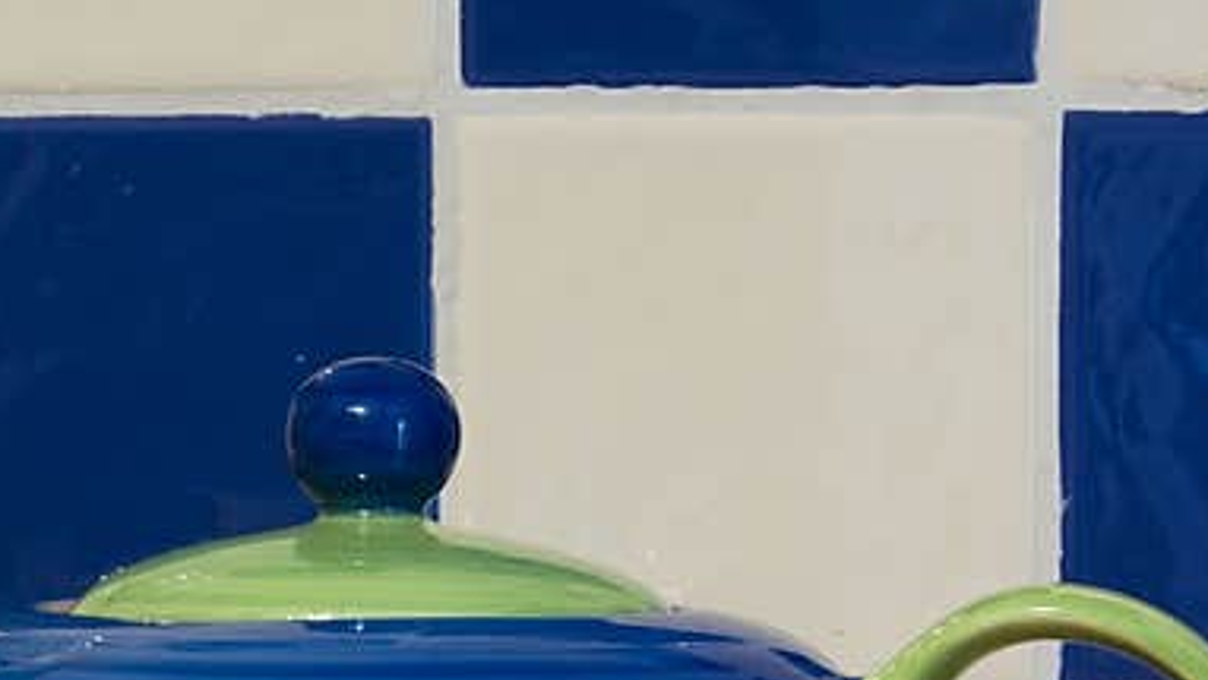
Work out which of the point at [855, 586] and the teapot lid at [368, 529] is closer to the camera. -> the teapot lid at [368, 529]
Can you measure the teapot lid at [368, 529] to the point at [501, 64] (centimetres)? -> 16.7 centimetres
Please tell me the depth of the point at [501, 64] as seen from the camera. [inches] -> 38.3 inches
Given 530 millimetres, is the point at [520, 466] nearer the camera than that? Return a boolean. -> false
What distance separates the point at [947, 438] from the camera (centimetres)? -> 97.4 centimetres
